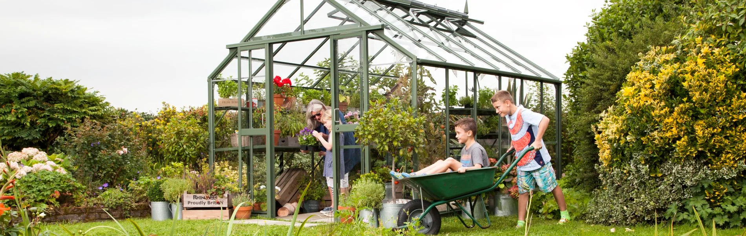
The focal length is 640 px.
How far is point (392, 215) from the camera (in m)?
6.531
